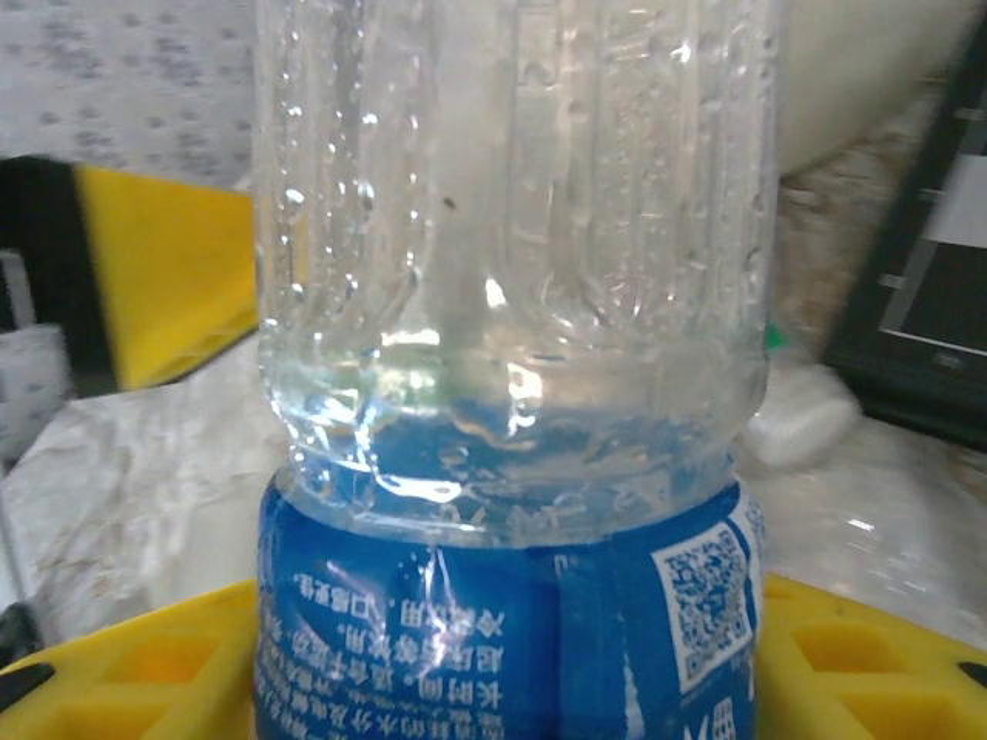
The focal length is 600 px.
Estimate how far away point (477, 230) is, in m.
0.063
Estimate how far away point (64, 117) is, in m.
0.537
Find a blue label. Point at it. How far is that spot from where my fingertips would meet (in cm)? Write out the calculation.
Where the fingertips would meet: pixel (502, 598), depth ≈ 9.3 cm
Blue label: pixel (611, 639), depth ≈ 5.0 cm
Forward = object depth - fingertip depth = 5.0 - 9.3 = -4.3 cm
Right of the fingertips ≈ 0.9 cm
Down from the fingertips ≈ -1.3 cm
Distance = √(forward² + right² + down²) = √((-4.3)² + 0.9² + (-1.3)²) = 4.6 cm
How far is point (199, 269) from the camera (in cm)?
14.8
